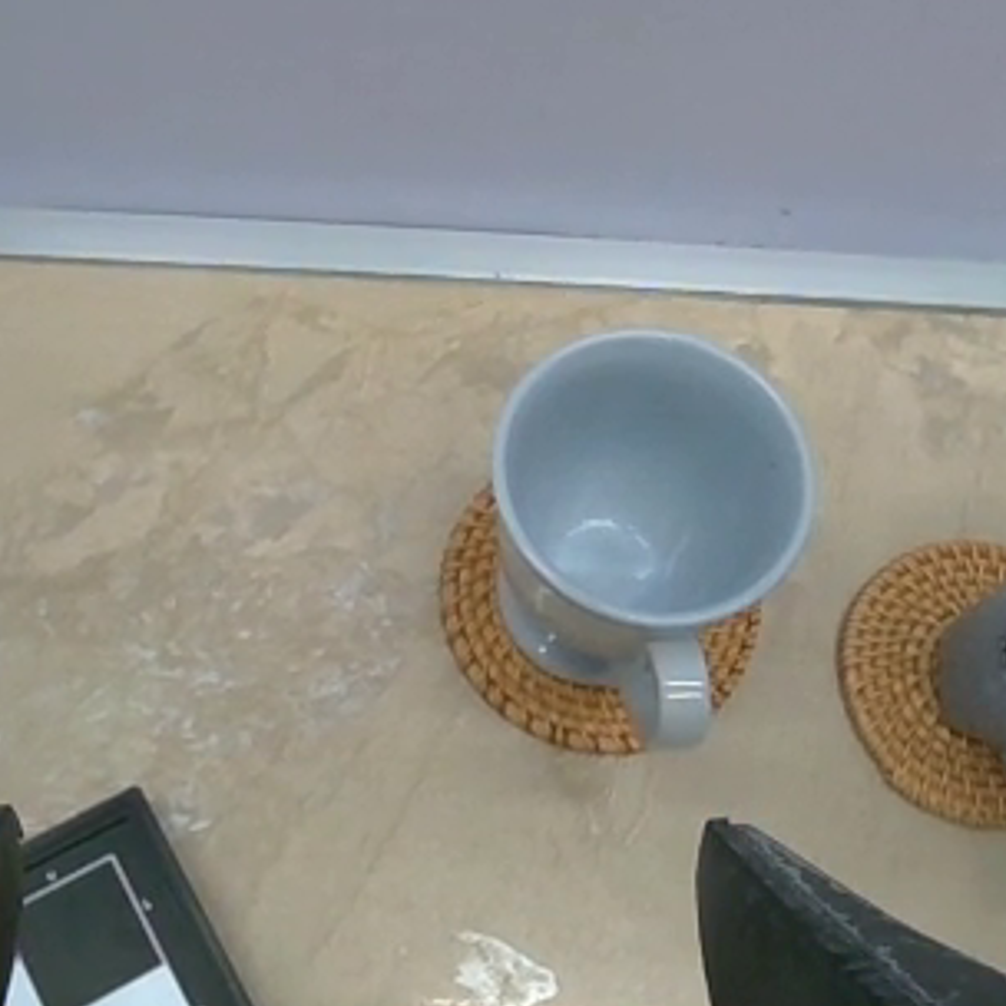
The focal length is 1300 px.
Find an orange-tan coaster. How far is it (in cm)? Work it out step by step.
Position in the image: (954, 776)
Edges: (932, 811), (935, 543)
Apparent size = sqrt((935 - 932)^2 + (811 - 543)^2) = 268 px
True size ≈ 9.4 cm
Depth = focal length * true size / apparent size = 1300 * 9.4 / 268 = 45.6 cm
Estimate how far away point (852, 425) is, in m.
0.466
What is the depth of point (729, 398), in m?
0.357
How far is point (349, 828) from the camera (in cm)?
40.6
